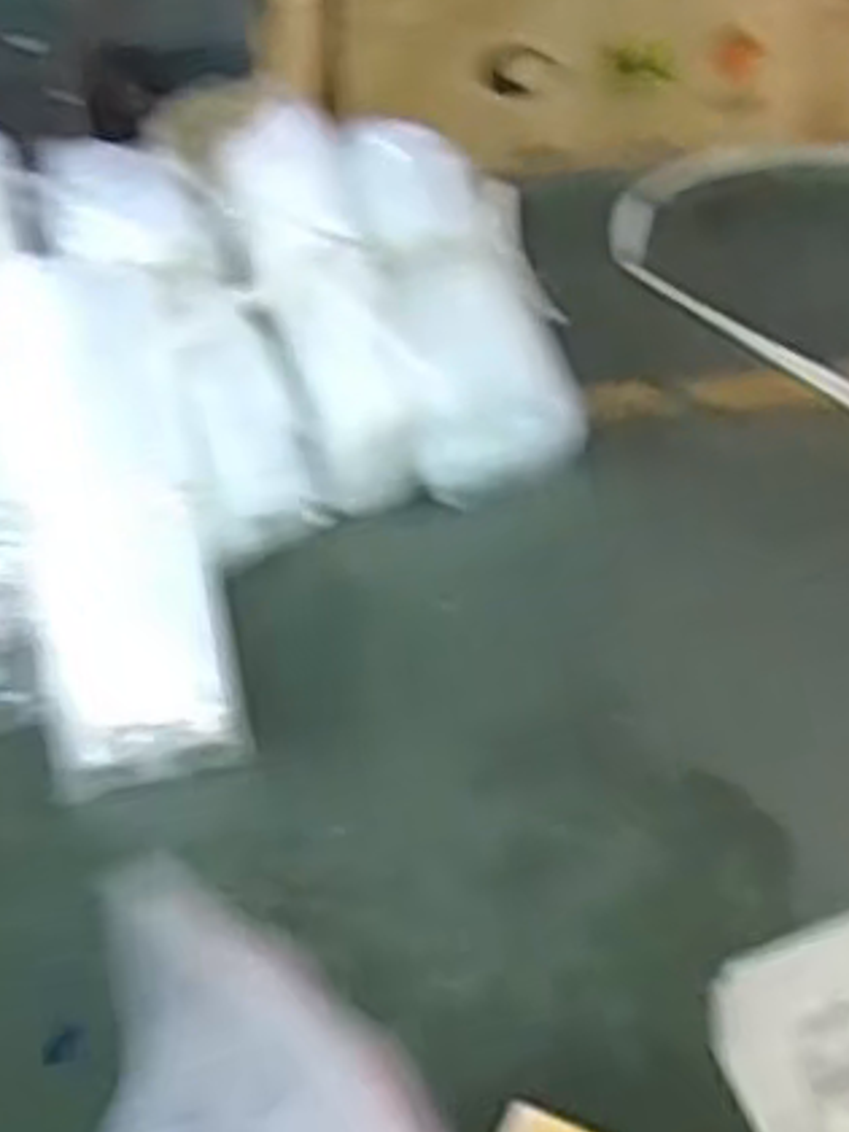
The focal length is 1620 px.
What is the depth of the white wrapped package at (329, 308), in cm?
83.2
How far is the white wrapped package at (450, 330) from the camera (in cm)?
84.2
